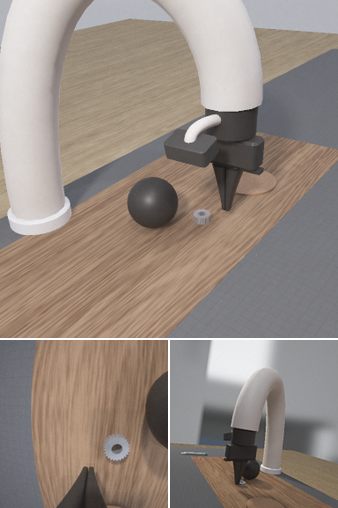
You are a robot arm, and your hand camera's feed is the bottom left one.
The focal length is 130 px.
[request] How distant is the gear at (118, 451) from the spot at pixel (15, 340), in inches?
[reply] Around 6.7in, point to point.
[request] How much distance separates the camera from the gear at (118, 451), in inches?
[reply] Around 4.9in.
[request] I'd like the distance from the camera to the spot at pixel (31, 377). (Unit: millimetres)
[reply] Maybe 123mm.
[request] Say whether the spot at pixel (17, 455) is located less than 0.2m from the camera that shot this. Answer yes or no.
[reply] yes
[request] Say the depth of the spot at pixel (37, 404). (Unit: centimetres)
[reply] The depth is 12.9cm.
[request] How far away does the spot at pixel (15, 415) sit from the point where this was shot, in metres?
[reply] I'd estimate 0.135m.
